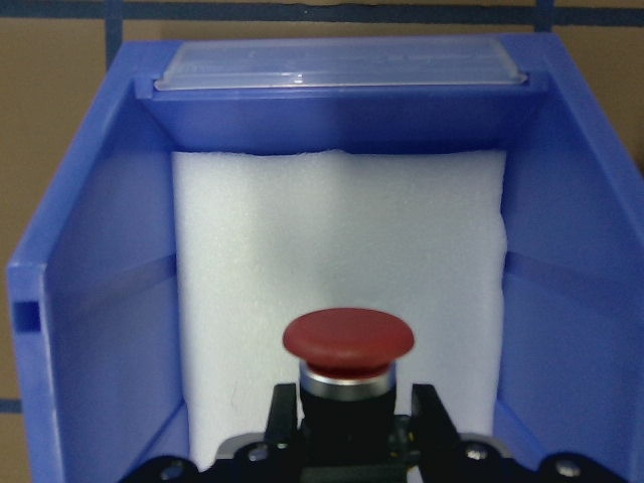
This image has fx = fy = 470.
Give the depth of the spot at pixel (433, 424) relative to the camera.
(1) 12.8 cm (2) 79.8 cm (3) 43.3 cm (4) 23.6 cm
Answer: 1
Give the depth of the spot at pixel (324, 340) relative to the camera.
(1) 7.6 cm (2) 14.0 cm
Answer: 2
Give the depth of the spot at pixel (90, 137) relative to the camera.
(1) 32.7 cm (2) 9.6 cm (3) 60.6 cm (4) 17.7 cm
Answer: 4
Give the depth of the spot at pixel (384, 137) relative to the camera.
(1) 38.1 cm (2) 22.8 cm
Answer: 2
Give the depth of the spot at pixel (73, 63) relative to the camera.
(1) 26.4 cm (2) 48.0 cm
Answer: 1
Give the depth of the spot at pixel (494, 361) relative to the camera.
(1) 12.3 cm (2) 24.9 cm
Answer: 2
